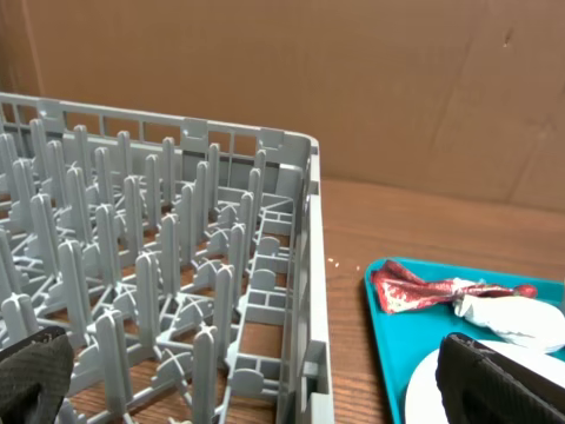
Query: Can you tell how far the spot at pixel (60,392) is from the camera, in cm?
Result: 8.7 centimetres.
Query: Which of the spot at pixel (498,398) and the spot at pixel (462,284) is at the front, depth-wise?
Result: The spot at pixel (498,398).
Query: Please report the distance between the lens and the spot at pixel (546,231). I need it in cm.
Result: 55.5 centimetres.
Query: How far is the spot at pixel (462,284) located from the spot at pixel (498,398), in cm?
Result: 32.9 centimetres.
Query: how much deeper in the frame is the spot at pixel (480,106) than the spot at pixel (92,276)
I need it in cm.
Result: 22.1 centimetres.
